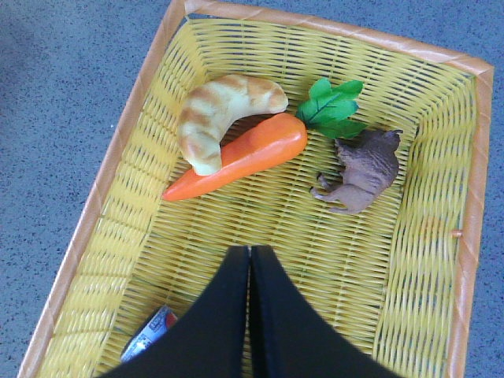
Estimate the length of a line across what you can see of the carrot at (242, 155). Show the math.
Physical span ~ 14.0 cm
Opposite edges: (163, 193), (304, 127)
Apparent span = sqrt((304 - 163)**2 + (193 - 127)**2) = 156 px
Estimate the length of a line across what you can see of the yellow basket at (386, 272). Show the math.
Physical span ~ 29.4 cm
Opposite edges: (94, 186), (480, 235)
Apparent span = sqrt((480 - 94)**2 + (235 - 186)**2) = 389 px
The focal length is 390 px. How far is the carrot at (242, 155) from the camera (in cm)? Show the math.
Distance from the camera = focal length * physical span / apparent span = 390 * 14.0 / 156 = 35.0 cm
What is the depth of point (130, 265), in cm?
33.6
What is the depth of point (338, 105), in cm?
34.9
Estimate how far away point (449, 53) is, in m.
0.334
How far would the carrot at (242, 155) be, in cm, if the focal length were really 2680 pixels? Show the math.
Distance from the camera = focal length * physical span / apparent span = 2680 * 14.0 / 156 = 240.5 cm
